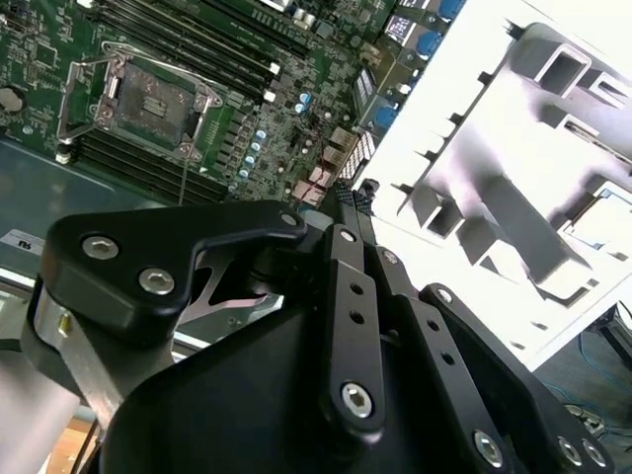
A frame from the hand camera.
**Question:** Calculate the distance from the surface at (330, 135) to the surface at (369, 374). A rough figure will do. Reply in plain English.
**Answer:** The distance of the surface at (330, 135) from the surface at (369, 374) is about 292mm.

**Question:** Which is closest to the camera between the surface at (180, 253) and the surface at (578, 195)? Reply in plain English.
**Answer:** Measured from the camera, the closer of the surface at (180, 253) and the surface at (578, 195) is the surface at (180, 253).

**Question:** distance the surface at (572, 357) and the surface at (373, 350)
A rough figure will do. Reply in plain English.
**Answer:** Taking depth into account, the surface at (572, 357) and the surface at (373, 350) are 2002mm apart.

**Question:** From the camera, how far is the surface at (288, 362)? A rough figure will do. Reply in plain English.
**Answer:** Along the camera's viewing axis, the surface at (288, 362) is 73mm out.

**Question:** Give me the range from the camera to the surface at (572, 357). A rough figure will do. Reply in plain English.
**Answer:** The estimated depth of the surface at (572, 357) from the camera is 1670mm.

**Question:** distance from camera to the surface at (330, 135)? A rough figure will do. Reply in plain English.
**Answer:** The distance between the camera and the surface at (330, 135) comes out to 339mm.

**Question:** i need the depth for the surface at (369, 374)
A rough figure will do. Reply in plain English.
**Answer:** The picture puts the surface at (369, 374) at a depth of 70mm.

